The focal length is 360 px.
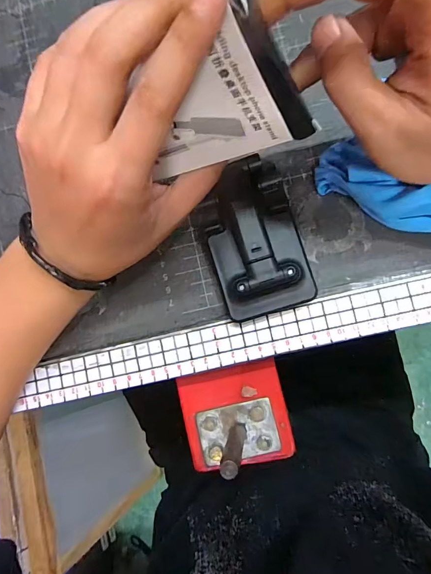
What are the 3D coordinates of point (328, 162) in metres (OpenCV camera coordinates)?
(0.080, -0.087, 0.257)

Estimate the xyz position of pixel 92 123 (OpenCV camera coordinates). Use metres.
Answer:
(-0.053, -0.070, 0.159)

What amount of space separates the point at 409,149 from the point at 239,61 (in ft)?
0.297

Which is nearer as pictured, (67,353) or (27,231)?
(27,231)

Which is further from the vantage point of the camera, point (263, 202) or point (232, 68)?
point (263, 202)

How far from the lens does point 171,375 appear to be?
10.44 inches

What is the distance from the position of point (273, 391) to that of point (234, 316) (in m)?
0.073

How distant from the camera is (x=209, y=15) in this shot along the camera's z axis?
0.452 feet

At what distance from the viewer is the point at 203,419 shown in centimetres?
28.0

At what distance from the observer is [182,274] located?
0.897 feet

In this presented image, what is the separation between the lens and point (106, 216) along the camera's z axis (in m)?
0.180

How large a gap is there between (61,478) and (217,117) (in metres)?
1.020

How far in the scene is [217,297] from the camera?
26.8 centimetres

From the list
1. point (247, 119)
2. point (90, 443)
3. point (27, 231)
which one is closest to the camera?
point (247, 119)

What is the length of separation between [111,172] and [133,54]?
4.7 centimetres

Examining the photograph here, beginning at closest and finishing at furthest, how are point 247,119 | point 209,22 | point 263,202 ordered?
point 209,22 → point 247,119 → point 263,202

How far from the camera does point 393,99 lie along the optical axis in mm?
163

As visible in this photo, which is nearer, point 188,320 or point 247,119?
point 247,119

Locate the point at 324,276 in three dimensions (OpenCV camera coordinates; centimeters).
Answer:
(7.9, -0.7, 26.1)

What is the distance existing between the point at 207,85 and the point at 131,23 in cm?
4.1

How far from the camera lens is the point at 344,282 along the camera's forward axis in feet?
0.851

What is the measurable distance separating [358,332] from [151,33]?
212 mm

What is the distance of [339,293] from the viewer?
259mm
